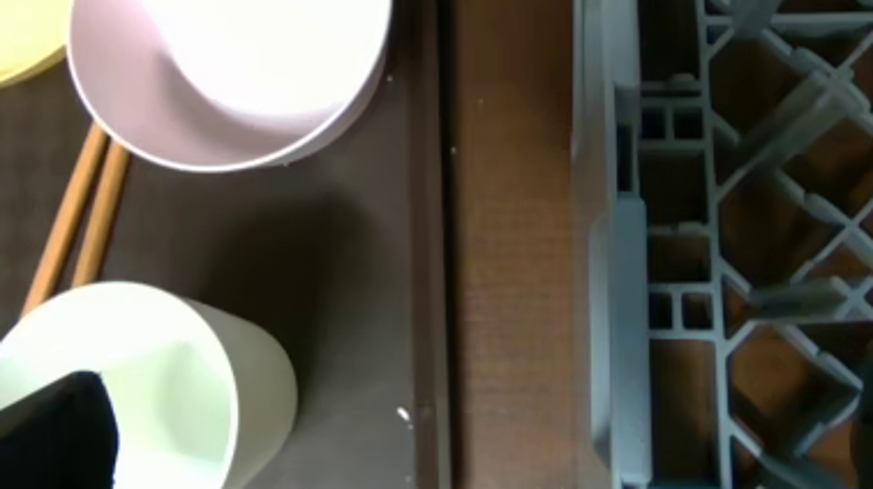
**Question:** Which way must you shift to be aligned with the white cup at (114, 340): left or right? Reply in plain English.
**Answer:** That's left.

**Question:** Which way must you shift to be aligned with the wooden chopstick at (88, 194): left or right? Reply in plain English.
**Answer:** That's left.

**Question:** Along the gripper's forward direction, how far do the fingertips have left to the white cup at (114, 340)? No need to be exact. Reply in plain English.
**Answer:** Looks like 10 centimetres.

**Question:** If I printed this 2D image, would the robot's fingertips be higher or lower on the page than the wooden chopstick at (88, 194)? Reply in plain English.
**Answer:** In the 2D image, the robot's fingertips appear lower than the wooden chopstick at (88, 194).

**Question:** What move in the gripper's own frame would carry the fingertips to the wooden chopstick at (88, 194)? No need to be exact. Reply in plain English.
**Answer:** Shift 15 centimetres left, 6 centimetres down and 19 centimetres forward.

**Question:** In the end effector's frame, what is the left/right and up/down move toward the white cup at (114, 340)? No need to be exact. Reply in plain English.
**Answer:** To center the white cup at (114, 340) on the tool axis, the gripper moves 10 centimetres left and 7 centimetres down.

